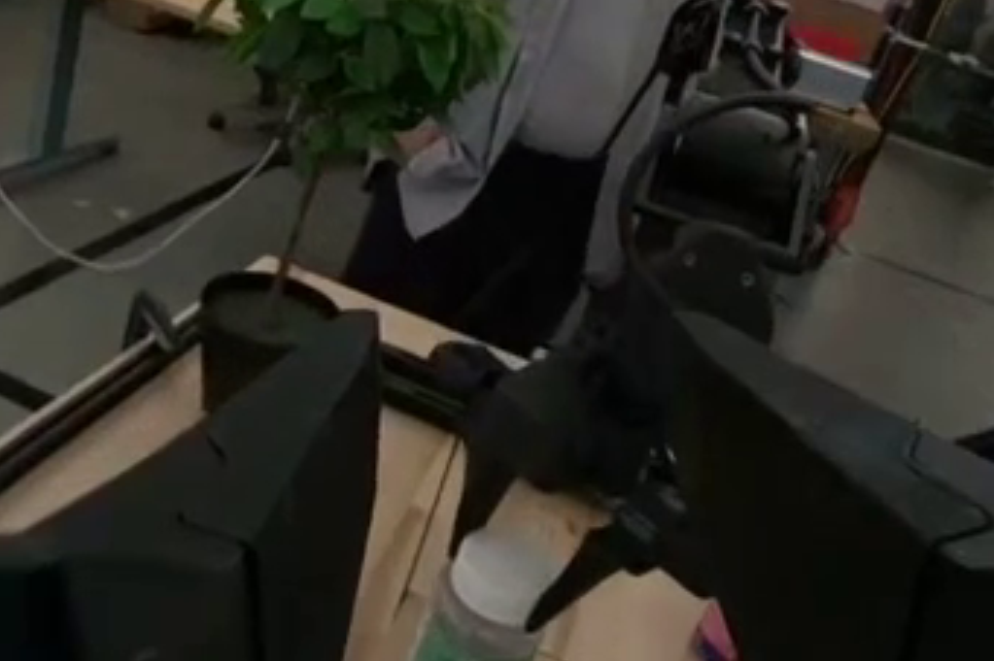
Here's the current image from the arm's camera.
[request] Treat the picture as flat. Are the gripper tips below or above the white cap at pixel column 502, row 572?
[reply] above
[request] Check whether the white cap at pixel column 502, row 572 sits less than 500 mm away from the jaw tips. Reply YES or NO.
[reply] YES
